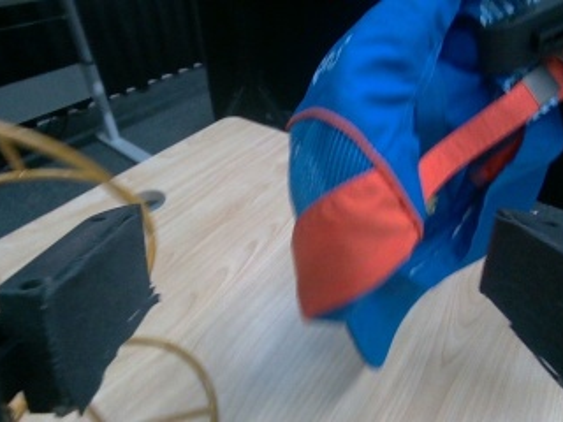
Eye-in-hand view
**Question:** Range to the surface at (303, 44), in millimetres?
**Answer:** Around 1500 mm.

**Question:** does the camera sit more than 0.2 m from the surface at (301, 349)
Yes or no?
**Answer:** Yes.

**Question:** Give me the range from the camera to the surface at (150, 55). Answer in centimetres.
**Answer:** Around 228.6 cm.

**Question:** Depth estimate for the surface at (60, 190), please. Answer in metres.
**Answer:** Around 1.561 m.

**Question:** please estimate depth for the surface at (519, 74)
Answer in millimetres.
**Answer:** Around 167 mm.

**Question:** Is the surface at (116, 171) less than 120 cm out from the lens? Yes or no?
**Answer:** No.

